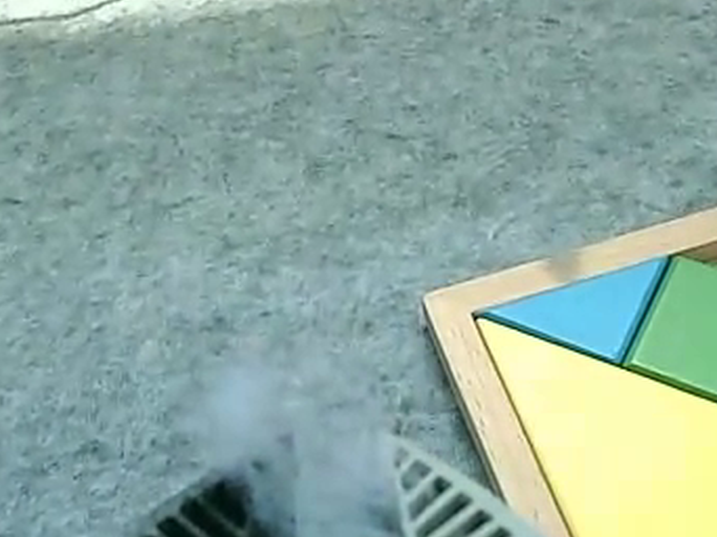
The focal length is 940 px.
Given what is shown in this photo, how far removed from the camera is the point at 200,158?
27.4cm

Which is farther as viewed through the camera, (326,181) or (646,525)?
(326,181)

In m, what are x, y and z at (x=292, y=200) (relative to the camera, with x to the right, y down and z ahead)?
(-0.018, -0.019, 0.259)

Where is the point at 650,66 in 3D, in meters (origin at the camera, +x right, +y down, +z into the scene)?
(0.084, -0.058, 0.278)

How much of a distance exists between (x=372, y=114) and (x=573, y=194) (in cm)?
6.5

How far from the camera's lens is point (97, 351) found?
0.763 ft

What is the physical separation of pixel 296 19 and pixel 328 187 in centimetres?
7.9

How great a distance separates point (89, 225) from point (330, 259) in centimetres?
7.0

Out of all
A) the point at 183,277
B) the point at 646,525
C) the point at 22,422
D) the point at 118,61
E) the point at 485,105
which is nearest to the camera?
the point at 646,525

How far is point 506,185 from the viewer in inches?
9.97

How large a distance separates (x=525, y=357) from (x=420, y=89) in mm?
108

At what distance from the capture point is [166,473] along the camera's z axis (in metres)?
0.21

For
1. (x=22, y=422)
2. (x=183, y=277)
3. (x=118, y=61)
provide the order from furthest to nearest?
(x=118, y=61)
(x=183, y=277)
(x=22, y=422)

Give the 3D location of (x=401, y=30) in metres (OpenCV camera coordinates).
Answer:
(0.014, -0.075, 0.303)

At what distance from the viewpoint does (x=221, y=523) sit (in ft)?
0.37

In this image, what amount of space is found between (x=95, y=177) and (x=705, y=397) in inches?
6.90

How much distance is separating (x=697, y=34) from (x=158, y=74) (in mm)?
164

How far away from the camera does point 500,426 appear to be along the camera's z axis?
0.640 ft

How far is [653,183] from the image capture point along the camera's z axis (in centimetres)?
24.8

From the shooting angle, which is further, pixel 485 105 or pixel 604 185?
pixel 485 105

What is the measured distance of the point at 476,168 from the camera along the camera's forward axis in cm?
25.9

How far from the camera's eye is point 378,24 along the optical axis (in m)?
0.31

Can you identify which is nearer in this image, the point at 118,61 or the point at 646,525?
the point at 646,525
